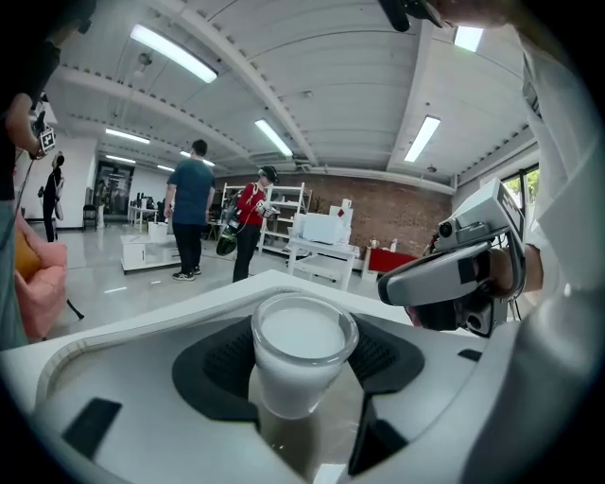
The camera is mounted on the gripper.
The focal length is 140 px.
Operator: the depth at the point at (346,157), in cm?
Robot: 329.6
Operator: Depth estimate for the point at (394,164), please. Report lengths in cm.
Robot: 297.6
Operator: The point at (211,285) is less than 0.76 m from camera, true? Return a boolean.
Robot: False
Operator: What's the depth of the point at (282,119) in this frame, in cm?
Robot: 207.2
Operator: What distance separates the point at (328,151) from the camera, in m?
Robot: 3.223
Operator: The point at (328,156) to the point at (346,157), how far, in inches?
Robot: 18.9
